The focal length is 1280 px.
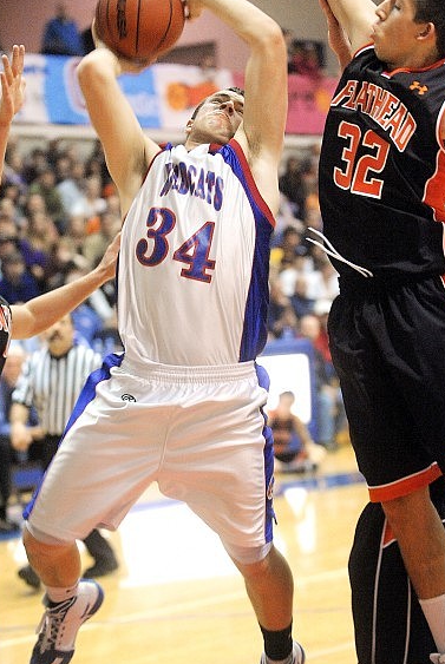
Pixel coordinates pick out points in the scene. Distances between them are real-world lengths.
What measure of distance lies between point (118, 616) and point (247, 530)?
372 cm

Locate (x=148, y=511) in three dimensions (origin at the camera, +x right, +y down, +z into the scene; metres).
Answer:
(-0.68, 1.65, 11.76)

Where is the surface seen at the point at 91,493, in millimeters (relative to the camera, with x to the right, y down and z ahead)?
(-423, 522, 4132)

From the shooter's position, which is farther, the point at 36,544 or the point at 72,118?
the point at 72,118

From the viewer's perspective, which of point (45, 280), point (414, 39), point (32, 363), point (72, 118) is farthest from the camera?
point (72, 118)

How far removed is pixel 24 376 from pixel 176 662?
335 cm

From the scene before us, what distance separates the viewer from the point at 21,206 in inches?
603

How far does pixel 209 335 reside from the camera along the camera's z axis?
4181mm

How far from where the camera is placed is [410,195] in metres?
3.93

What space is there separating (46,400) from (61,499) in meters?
5.07

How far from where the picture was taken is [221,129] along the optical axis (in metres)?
4.48

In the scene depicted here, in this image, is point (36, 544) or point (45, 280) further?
point (45, 280)

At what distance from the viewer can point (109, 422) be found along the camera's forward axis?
4.11m

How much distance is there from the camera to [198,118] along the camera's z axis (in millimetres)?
4504

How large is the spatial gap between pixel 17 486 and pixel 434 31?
26.8 feet

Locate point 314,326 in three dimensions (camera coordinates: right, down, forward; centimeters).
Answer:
(105, -7, 1458)

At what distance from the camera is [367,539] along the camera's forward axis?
4356 millimetres

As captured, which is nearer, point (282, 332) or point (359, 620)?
point (359, 620)

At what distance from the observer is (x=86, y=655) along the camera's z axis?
6.81m

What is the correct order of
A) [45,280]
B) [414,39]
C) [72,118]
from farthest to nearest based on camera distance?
1. [72,118]
2. [45,280]
3. [414,39]

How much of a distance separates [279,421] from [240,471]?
9147mm

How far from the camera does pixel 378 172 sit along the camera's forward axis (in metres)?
3.97

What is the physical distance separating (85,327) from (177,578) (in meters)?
4.99
